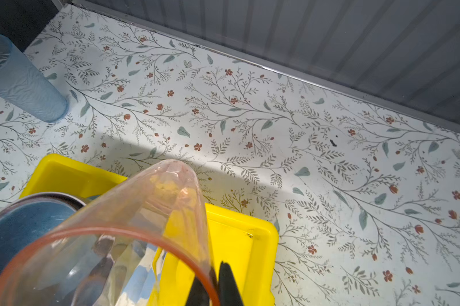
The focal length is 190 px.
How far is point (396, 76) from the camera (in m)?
0.41
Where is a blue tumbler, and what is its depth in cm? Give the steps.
Position in the image: (12, 77)
Endpoints: (3, 98), (26, 57)
Apparent span = √((26 − 3)² + (98 − 57)²) = 47 px
Actual span ≈ 7.7 cm
Depth = focal length × actual span ÷ apparent span = 190 × 7.7 ÷ 47 = 31.1 cm
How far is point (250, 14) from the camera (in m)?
0.42
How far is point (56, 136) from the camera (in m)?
0.41
